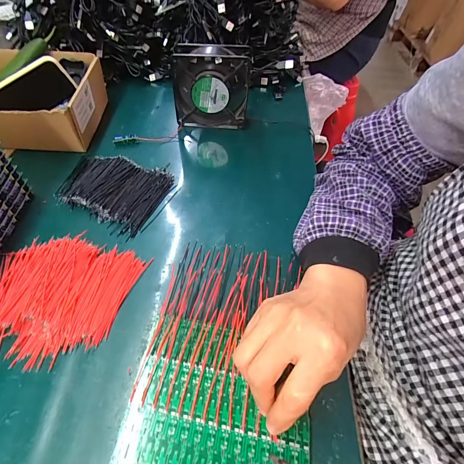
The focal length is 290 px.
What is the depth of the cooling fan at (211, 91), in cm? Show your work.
Edge pixels: (212, 44), (212, 128)
Real size ≈ 13.9 cm
Size in the image = 128 − 44 = 84 px
Depth = focal length × real size ÷ size in the image = 290 × 13.9 ÷ 84 = 48.0 cm
